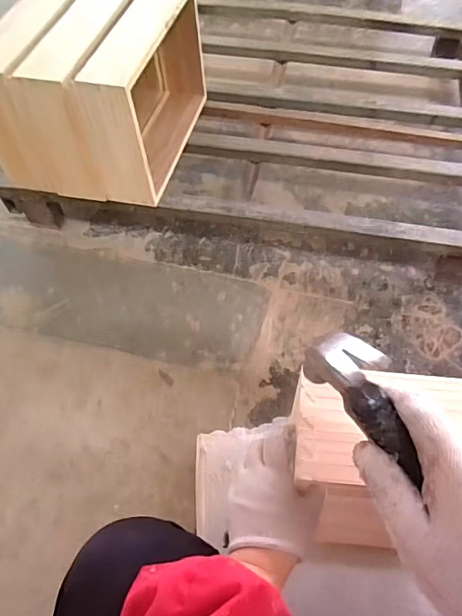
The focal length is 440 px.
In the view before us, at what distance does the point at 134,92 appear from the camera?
48.24 inches

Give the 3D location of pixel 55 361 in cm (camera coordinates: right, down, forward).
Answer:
(-37.4, 12.0, 96.5)

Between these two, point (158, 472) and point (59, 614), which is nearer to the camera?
point (59, 614)

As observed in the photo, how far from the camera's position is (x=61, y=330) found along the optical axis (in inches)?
40.04

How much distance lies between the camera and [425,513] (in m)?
0.220

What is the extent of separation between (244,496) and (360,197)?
0.999 meters

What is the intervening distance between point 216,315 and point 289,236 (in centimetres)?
30.2

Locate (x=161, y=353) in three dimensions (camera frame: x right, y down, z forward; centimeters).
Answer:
(-15.0, 10.2, 96.3)

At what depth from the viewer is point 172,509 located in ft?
2.547

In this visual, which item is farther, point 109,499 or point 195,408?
point 195,408

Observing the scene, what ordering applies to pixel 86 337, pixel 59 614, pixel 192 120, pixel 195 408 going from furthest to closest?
pixel 192 120 > pixel 86 337 > pixel 195 408 > pixel 59 614

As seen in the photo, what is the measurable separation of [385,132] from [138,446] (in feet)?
3.468

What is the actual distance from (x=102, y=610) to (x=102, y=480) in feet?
1.488

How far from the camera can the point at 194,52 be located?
1179 mm

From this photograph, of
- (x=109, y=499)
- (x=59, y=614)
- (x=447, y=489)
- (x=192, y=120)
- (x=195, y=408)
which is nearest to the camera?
(x=447, y=489)

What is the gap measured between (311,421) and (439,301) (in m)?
0.752

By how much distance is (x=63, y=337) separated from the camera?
1004 mm

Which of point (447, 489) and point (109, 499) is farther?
point (109, 499)

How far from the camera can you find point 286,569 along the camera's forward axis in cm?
35.7

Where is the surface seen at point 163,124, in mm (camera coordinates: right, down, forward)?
(-169, -466, 1213)

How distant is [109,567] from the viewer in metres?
0.391

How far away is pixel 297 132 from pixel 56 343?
86.9 centimetres

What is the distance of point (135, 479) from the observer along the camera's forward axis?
0.804 m
